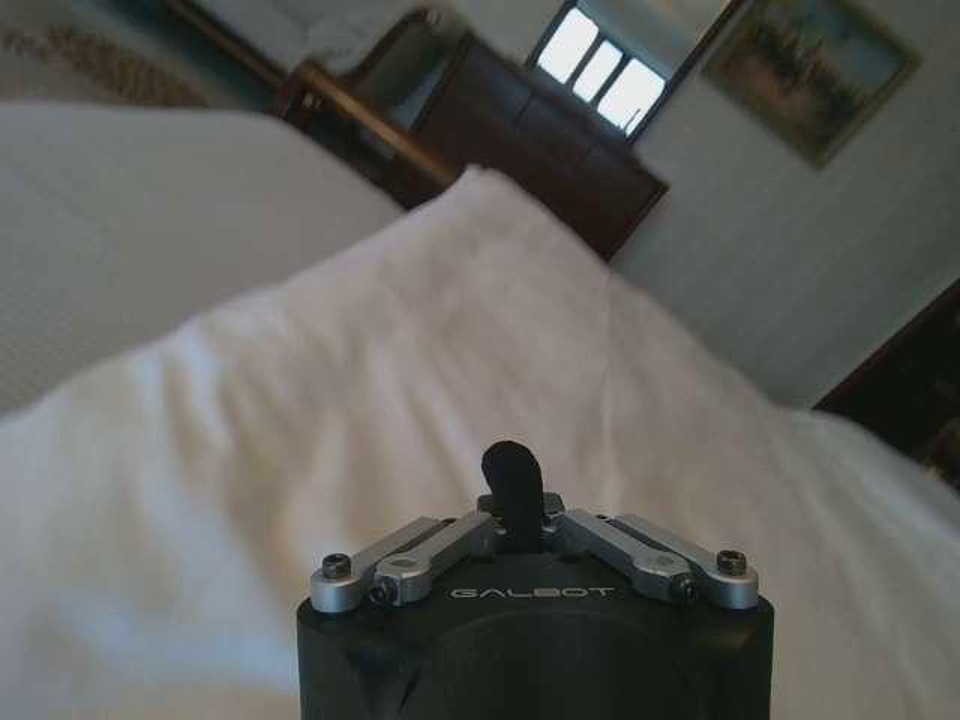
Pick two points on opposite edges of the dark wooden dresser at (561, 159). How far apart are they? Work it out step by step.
True size ≈ 113.8 cm
Opposite edges: (439, 82), (646, 212)
Size in pixels = sqrt((646 - 439)^2 + (212 - 82)^2) = 244 px
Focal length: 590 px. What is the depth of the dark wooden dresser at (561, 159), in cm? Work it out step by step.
Depth = focal length * true size / size in pixels = 590 * 113.8 / 244 = 275.2 cm
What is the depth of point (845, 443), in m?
1.428
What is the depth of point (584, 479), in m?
0.452
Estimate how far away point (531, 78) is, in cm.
266.0
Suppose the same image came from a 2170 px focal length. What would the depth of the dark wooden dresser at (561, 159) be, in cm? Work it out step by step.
Depth = focal length * true size / size in pixels = 2170 * 113.8 / 244 = 1012.1 cm
